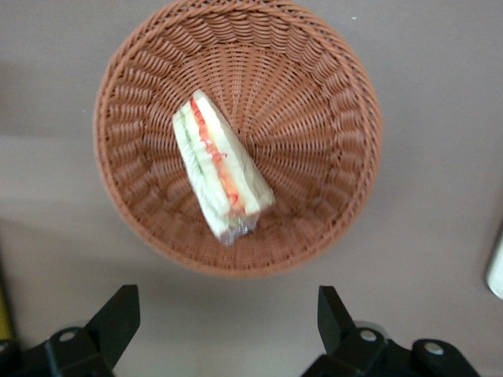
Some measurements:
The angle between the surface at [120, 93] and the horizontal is 56 deg.
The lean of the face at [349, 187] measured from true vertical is 29 deg.
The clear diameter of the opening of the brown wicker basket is 0.28 m.
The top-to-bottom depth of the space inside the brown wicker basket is 0.04 m.
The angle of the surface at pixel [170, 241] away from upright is 36 deg.
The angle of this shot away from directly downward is 18 deg.
